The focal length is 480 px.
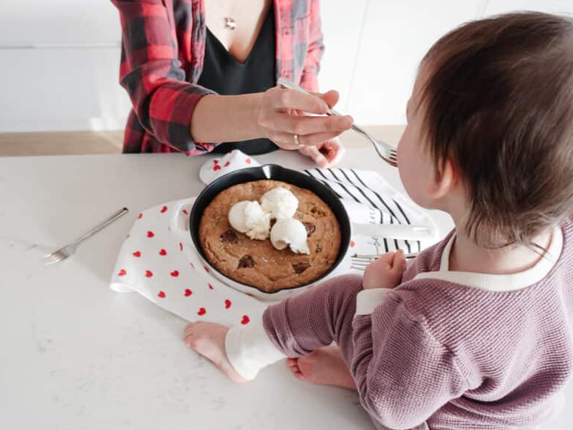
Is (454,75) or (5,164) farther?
(5,164)

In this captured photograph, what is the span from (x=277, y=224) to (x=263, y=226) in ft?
0.07

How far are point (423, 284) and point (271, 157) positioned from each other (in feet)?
1.82

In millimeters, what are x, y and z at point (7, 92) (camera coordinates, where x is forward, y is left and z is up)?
(2009, 1185, 518)

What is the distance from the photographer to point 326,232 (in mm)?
779

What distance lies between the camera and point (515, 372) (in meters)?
0.56

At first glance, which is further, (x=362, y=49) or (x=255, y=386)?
(x=362, y=49)

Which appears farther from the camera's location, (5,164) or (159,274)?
(5,164)

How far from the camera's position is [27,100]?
2.05 m

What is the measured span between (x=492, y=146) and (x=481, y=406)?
32 centimetres

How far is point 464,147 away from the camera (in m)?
0.47

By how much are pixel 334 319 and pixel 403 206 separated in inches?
13.7

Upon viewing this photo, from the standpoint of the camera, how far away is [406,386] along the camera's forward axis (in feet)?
1.73

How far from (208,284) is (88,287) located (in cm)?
19

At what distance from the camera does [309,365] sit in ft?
2.24

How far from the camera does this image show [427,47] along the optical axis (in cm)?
215

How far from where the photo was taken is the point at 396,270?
680 millimetres

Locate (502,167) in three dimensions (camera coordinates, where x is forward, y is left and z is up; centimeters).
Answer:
(45, -20, 4)

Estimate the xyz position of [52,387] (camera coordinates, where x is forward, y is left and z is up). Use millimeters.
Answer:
(639, 319, -235)

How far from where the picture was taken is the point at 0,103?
204cm

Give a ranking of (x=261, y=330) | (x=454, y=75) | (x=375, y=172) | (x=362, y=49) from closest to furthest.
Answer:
(x=454, y=75) < (x=261, y=330) < (x=375, y=172) < (x=362, y=49)

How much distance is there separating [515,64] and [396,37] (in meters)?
1.81

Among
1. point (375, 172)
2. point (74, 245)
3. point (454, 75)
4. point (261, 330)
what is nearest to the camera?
point (454, 75)
